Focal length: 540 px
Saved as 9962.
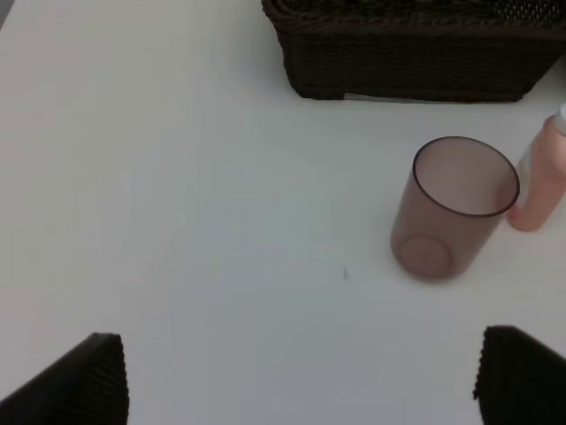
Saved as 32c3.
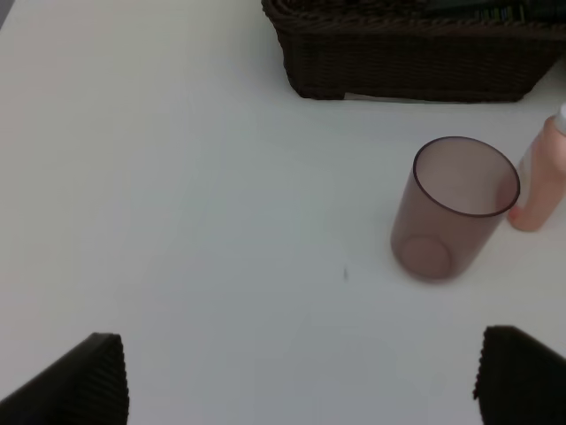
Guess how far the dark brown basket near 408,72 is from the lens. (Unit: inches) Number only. 20.3
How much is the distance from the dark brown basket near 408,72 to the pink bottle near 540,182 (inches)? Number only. 6.4
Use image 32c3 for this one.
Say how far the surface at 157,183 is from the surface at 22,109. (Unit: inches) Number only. 6.7
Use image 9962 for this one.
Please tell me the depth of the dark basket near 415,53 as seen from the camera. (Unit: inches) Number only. 19.4
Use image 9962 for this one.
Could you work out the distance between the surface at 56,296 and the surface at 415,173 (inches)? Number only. 11.1
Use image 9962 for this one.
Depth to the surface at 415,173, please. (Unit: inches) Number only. 14.7
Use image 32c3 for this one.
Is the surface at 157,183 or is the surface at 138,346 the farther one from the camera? surface at 157,183
